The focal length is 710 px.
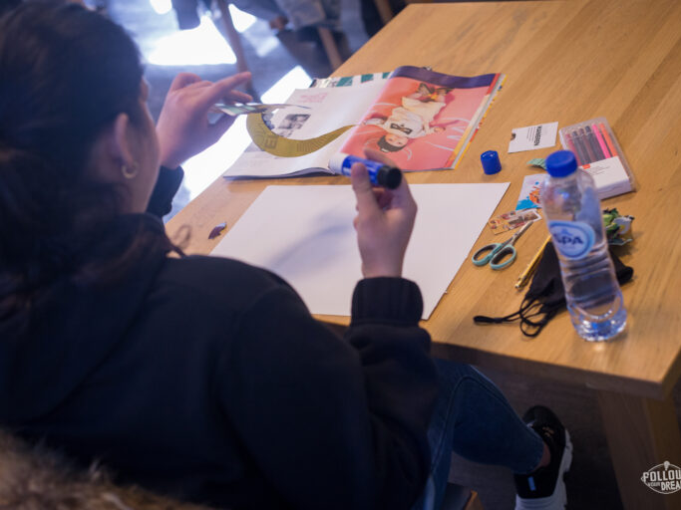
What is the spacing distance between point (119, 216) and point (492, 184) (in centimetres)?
59

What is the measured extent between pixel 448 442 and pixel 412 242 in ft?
0.96

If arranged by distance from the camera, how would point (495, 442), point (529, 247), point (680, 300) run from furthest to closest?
point (495, 442) > point (529, 247) > point (680, 300)

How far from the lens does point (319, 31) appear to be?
301 cm

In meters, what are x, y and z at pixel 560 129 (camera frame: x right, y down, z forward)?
(0.35, -0.20, 1.15)

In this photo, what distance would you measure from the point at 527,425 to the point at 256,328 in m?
0.82

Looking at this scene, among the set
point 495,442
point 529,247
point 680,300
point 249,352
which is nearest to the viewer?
point 249,352

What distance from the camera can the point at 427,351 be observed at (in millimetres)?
823

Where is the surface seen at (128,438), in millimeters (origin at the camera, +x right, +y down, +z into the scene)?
(-203, 176, 677)

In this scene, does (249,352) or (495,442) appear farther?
(495,442)

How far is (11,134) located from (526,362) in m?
0.60

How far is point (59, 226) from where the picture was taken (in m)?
0.69

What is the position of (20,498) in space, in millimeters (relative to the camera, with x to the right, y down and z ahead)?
(-256, 195, 564)

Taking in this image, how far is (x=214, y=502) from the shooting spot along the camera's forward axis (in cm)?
69

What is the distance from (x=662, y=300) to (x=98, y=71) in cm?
67

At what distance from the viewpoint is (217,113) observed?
1269 mm

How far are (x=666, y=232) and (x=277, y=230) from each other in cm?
59

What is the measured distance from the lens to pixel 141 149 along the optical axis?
32.1 inches

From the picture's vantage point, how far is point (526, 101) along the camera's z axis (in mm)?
1258

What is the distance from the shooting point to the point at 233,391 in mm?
670

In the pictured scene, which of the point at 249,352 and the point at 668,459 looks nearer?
the point at 249,352

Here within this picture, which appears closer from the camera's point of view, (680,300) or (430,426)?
(680,300)

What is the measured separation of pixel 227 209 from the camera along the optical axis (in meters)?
1.30
